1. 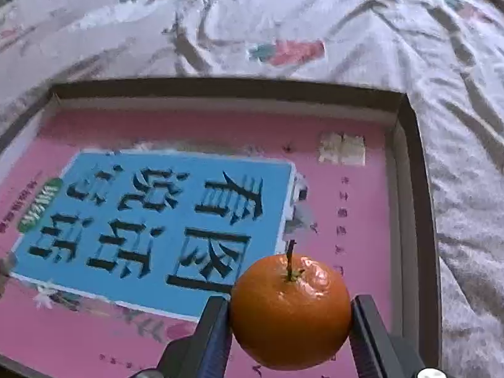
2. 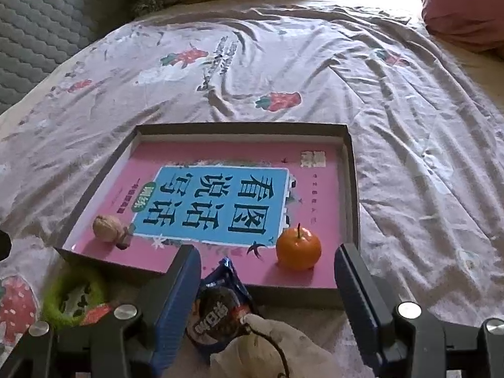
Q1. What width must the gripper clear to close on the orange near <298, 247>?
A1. 39 mm

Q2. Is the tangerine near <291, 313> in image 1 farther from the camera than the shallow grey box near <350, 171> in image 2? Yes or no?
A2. No

